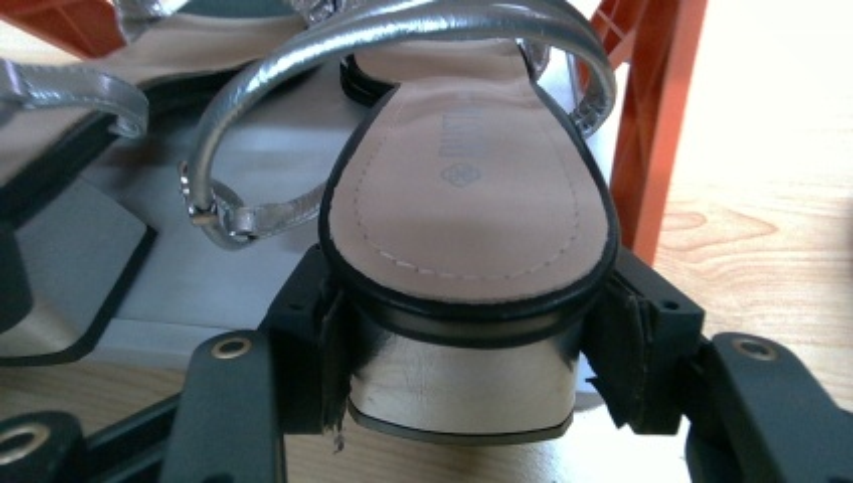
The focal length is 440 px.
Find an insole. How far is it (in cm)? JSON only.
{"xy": [469, 216], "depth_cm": 7.8}
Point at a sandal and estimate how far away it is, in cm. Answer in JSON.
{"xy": [75, 238], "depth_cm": 12.5}
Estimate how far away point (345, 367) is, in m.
0.079
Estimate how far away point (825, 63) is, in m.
0.231
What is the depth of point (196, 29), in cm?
21.3
